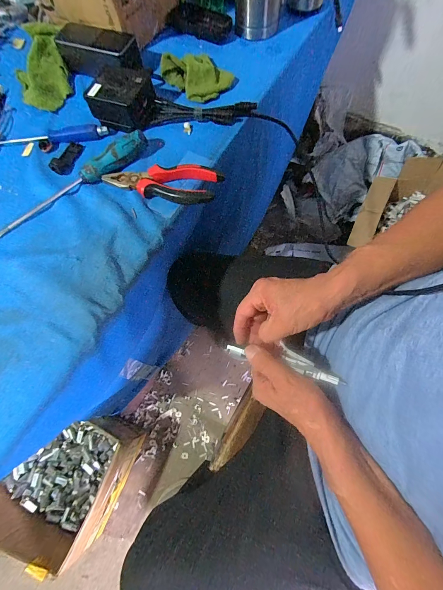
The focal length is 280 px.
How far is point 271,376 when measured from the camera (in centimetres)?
31.0

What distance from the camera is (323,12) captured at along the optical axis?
0.501 meters

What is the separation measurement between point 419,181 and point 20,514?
1441 mm

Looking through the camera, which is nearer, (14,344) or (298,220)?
(14,344)

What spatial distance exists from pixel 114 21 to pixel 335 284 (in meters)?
0.538

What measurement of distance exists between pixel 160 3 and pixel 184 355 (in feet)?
2.752

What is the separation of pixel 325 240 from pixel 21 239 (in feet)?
2.934

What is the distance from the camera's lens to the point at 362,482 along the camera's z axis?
263mm

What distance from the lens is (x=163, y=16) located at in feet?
1.667

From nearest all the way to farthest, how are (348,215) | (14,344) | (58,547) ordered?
(14,344) < (58,547) < (348,215)

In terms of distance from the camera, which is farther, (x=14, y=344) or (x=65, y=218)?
(x=65, y=218)

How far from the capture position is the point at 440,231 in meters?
0.290

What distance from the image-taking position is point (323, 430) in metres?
0.284

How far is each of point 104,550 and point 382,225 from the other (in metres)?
1.244

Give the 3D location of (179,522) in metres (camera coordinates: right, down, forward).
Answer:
(-0.060, 0.326, 0.402)

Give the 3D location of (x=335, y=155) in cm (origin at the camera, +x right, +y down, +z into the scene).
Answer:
(36.2, -44.3, 89.1)

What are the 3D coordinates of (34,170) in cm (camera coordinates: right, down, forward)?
(-28.4, -19.0, 42.8)

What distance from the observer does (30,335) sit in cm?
33.2

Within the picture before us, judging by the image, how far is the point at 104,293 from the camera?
13.60 inches

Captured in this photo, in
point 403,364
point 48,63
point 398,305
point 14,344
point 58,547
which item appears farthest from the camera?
point 58,547

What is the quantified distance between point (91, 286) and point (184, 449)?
2.279 ft

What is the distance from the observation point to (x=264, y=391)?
32.0 cm

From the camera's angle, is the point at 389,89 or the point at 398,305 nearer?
the point at 398,305
